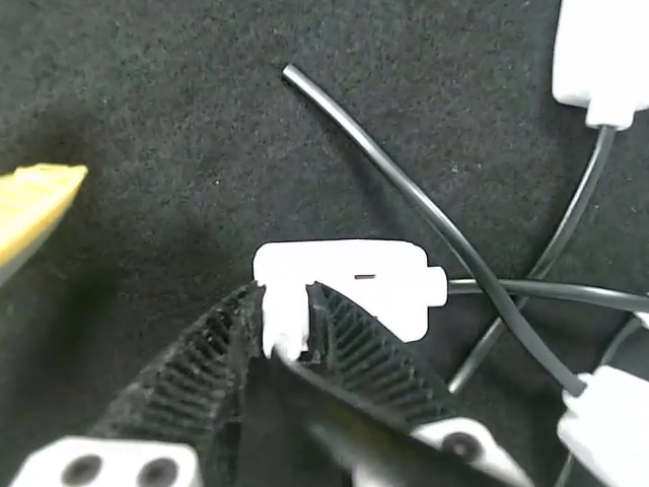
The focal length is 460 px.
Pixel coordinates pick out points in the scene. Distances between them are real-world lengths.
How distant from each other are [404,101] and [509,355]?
0.284ft

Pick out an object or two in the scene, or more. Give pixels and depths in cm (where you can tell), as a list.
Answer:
- white connector block (355, 279): 13.5 cm
- black desk (153, 101): 13.6 cm
- black cord (527, 289)

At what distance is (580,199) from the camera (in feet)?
0.467

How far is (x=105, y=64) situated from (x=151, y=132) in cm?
2.3

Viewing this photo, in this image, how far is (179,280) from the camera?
0.140 meters

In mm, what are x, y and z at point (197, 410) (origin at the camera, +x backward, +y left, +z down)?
(-86, 23, 32)

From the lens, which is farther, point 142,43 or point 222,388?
point 142,43

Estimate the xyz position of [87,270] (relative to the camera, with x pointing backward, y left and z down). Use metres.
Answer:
(-0.139, 0.069, 0.010)

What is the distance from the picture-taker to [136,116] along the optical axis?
136 millimetres

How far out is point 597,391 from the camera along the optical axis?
0.133 m

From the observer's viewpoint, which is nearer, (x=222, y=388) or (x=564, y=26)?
(x=222, y=388)

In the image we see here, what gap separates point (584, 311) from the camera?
0.147m

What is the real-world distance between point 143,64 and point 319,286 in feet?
0.271

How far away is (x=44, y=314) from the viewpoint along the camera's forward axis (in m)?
0.139

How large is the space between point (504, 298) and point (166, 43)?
0.399 feet

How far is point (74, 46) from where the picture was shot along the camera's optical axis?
13.4 centimetres

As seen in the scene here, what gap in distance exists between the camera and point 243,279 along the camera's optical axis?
14.1cm
